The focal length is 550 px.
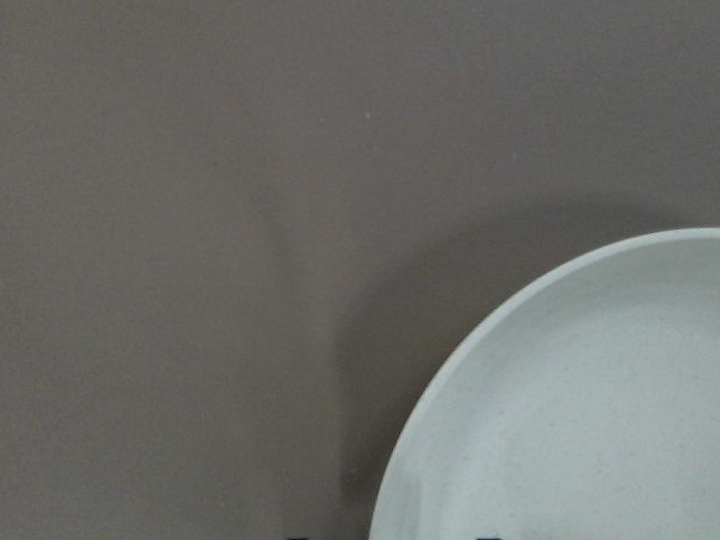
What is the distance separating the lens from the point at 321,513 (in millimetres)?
172

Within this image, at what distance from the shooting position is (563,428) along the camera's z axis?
17.7 cm

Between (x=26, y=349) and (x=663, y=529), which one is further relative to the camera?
(x=663, y=529)

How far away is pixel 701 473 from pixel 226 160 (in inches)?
7.27

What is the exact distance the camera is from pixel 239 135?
6.61 inches

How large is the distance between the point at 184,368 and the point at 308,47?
105 millimetres

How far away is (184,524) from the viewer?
0.548 ft

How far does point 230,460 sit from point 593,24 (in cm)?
18.2

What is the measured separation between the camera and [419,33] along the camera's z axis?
0.174 meters

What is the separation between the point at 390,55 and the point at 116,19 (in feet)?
0.271

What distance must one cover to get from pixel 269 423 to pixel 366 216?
0.233 feet

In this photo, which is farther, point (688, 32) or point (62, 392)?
point (688, 32)

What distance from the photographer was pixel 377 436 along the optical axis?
174mm

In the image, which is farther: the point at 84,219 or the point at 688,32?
the point at 688,32

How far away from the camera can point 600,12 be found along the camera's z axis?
182 millimetres

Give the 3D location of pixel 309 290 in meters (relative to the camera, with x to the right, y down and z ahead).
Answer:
(-0.016, 0.006, 0.171)

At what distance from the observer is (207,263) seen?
16.7 centimetres

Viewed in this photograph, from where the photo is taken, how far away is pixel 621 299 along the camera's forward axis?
17.2cm

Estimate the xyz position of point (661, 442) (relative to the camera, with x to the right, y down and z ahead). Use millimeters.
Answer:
(99, 57, 181)

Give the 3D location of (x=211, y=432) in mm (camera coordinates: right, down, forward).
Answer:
(-45, 50, 168)

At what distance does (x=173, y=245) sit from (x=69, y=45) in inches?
2.60
